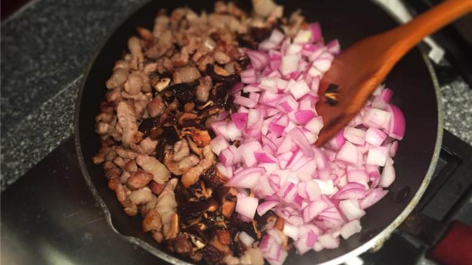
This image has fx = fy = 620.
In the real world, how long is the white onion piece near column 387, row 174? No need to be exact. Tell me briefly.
Roughly 2 centimetres.
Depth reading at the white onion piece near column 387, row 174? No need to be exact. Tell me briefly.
44 centimetres, roughly.
